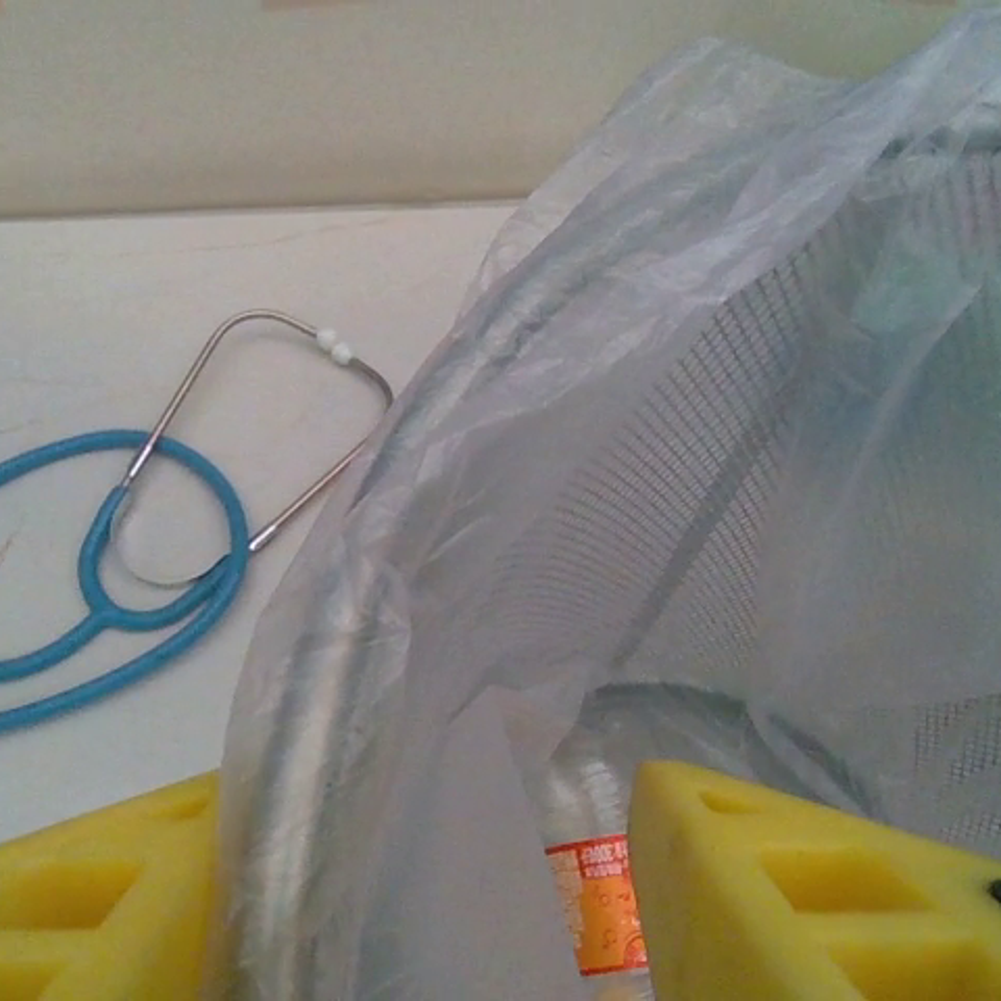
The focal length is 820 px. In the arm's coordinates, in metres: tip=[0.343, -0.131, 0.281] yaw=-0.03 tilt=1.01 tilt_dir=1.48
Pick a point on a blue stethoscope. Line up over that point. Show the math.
Blue stethoscope: pixel (86, 564)
Spot straight below the gripper: (392, 951)
Error right in the image: about -0.147 m
Error up in the image: about 0.159 m
Image right, in the arm's axes = (cos(yaw), sin(yaw)) = (cos(-0.03), sin(-0.03)) = (1.000, -0.030)
Image up, in the arm's axes = (-sin(yaw), cos(yaw)) = (0.030, 1.000)
Move = error right * image right + error up * image up = -0.147 * (1.000, -0.030) + 0.159 * (0.030, 1.000) = (-0.142, 0.163) m
New position = tip + move = (0.343, -0.131) + (-0.142, 0.163) = (0.201, 0.032) m
Length of the move = sqrt((-0.142)^2 + 0.163^2) = 0.216 m
Already lined up (within 0.02 m)? 0.216 >= 0.02, so no
